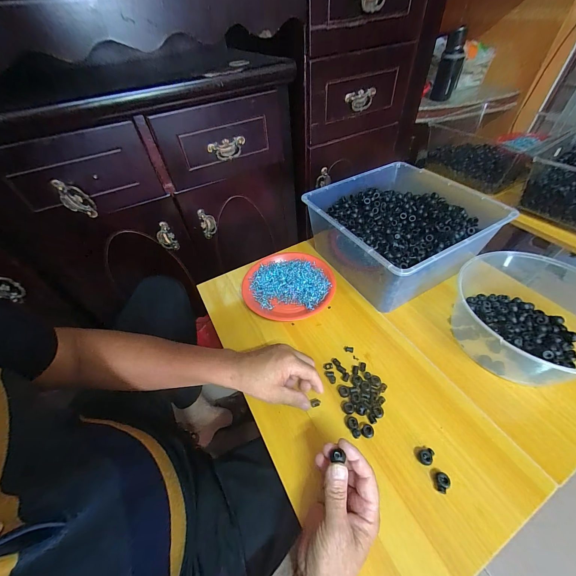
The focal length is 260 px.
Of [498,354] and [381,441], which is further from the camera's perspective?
[498,354]

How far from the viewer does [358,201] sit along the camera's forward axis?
61.1 centimetres

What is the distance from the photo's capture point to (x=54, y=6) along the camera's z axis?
1.170ft

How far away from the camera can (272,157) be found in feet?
2.244

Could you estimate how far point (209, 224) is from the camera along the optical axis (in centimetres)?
73.2

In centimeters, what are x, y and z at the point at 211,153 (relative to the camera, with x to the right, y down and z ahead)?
(-17.7, -31.3, 60.4)

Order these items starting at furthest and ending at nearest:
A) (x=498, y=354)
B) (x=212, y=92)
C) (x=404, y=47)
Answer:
(x=404, y=47)
(x=212, y=92)
(x=498, y=354)

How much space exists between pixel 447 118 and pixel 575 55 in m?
0.642

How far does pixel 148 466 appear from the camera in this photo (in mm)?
299

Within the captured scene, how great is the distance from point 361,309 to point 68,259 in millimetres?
697

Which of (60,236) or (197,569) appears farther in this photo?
(60,236)

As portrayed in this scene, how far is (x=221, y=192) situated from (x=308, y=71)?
338mm

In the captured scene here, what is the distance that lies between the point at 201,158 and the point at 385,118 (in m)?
0.533

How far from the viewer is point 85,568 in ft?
0.628

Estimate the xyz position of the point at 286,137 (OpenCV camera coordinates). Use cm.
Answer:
(-0.4, -38.4, 66.0)

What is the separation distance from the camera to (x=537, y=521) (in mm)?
698

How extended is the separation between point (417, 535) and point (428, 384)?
19.1cm

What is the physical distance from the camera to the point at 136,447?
0.310 metres

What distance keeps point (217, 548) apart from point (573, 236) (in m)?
0.992

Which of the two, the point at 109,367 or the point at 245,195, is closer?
the point at 109,367

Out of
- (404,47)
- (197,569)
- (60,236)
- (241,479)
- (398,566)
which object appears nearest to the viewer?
(398,566)

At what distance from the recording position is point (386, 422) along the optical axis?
15.10 inches

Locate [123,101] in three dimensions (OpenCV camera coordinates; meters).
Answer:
(-0.297, -0.336, 0.469)
